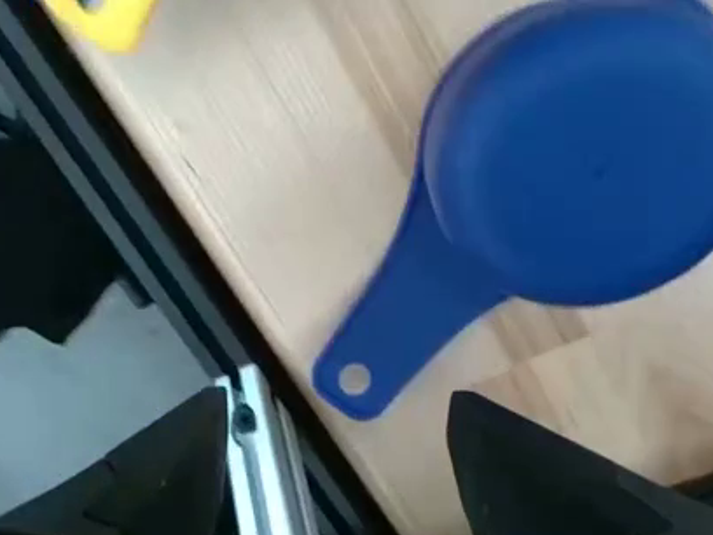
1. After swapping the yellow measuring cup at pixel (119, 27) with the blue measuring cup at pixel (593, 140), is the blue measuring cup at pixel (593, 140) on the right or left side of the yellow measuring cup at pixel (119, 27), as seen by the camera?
left
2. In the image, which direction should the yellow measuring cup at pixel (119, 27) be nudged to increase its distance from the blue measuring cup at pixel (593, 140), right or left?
left
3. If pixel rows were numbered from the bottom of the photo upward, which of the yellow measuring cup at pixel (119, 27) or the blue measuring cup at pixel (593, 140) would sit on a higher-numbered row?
the yellow measuring cup
